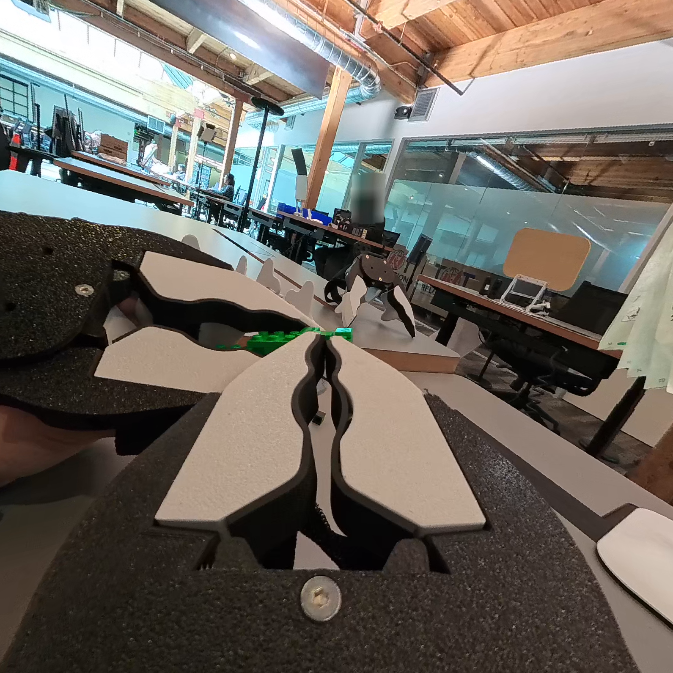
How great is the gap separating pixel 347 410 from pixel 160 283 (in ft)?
0.35

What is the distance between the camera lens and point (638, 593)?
216mm

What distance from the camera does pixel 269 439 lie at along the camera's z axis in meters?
0.08

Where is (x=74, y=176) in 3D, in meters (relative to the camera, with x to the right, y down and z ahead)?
(-1.717, -1.023, 2.255)

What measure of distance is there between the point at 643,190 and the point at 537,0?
2.22m

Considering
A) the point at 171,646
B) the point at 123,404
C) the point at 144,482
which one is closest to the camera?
the point at 171,646

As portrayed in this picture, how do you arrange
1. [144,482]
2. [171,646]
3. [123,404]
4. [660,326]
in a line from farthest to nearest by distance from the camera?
[660,326]
[123,404]
[144,482]
[171,646]

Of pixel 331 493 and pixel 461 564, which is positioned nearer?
pixel 461 564

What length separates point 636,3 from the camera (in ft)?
10.86

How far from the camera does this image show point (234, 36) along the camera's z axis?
13.966 feet

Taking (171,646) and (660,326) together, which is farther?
(660,326)

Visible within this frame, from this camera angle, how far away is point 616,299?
2219 millimetres

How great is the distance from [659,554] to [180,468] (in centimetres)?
37.7

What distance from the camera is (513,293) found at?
181.2 cm

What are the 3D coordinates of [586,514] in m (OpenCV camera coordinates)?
(0.220, 0.159, 0.296)

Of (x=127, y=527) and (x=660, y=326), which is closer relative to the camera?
(x=127, y=527)

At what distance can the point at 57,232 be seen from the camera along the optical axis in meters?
0.14

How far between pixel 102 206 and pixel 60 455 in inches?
40.54

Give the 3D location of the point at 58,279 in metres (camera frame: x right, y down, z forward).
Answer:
(-0.104, -0.020, 0.125)

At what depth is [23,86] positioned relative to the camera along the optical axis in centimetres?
515.7

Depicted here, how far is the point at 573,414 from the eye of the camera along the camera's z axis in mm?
3075

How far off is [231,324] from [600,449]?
1.96 metres
